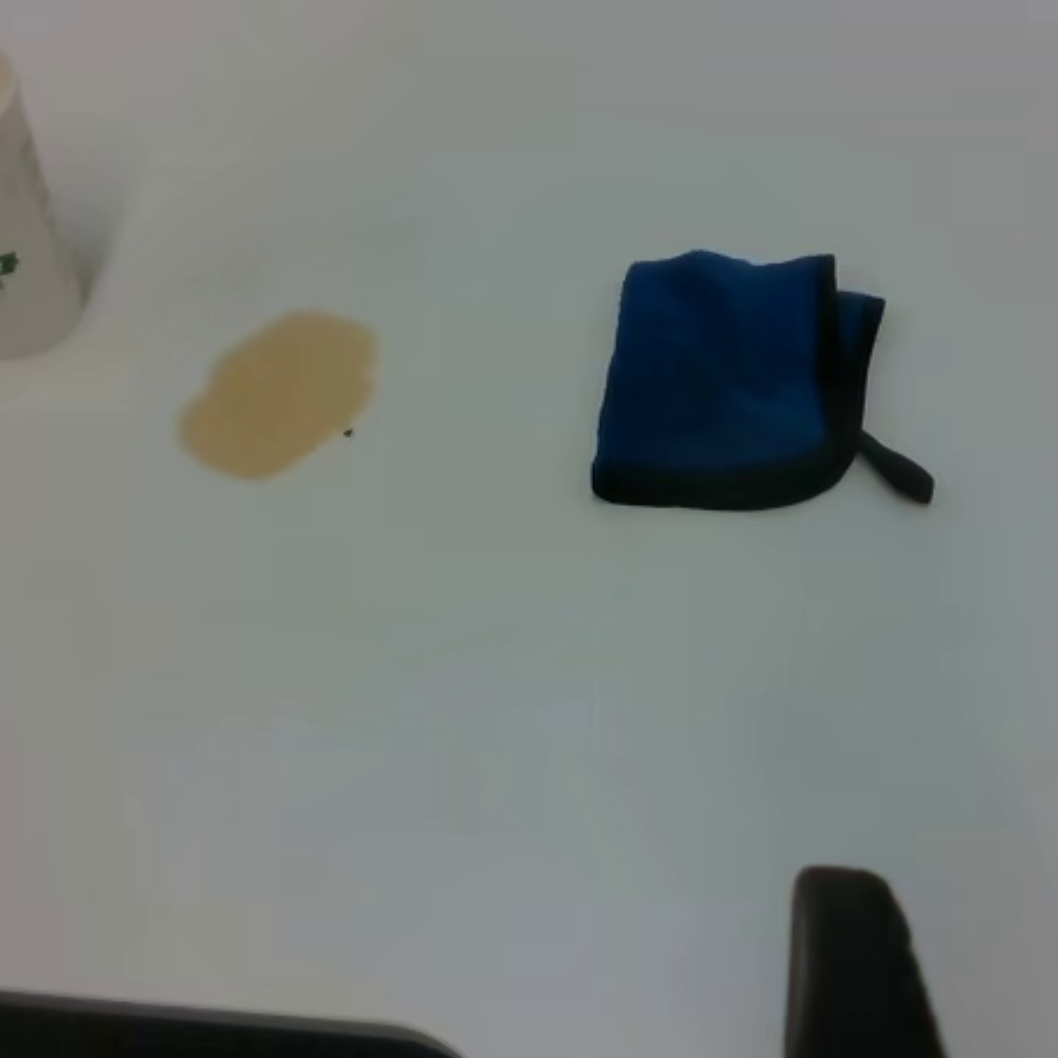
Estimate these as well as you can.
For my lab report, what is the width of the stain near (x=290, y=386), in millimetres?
95 millimetres.
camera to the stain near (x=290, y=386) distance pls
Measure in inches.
25 inches.
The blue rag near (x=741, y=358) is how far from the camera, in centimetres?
60 centimetres.
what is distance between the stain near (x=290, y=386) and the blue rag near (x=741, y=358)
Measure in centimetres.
20 centimetres.
